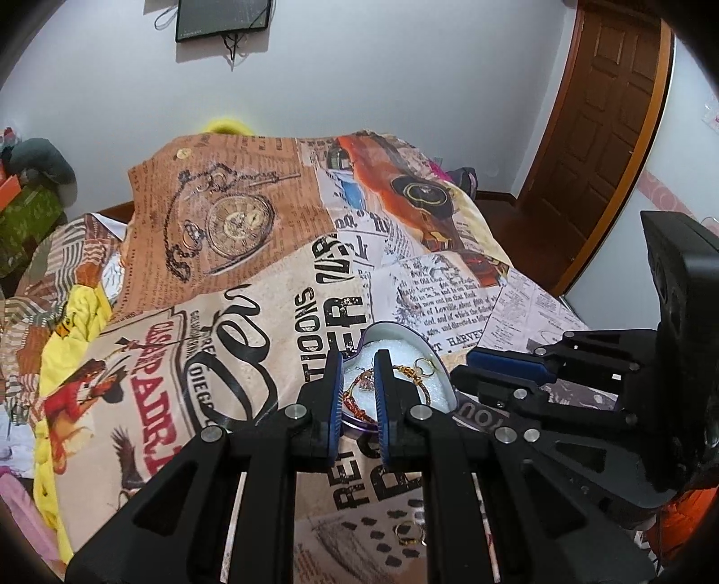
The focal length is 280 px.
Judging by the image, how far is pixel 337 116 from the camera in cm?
116.3

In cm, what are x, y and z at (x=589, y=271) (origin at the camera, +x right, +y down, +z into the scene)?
(102.7, -8.1, 91.4)

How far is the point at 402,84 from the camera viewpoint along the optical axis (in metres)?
1.11

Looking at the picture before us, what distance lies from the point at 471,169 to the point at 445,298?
148.9cm

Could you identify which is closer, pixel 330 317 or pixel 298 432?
pixel 298 432

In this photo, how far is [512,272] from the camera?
0.36 m

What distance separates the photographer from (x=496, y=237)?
1607mm

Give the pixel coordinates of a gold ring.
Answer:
(409,534)

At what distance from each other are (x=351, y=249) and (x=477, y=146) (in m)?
1.69

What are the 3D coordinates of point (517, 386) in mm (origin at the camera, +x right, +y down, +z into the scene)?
(81, 50, 119)

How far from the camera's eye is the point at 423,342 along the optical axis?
22.7cm

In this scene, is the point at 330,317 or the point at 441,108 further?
the point at 441,108

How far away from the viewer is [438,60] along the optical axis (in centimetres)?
103.4

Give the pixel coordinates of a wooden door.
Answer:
[602, 134]

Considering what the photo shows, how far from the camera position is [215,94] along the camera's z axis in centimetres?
86.0

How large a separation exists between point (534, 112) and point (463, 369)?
2.19 metres

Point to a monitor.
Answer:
(223, 17)

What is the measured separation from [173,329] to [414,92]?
148.6 centimetres

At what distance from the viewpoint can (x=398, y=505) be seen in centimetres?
14.4
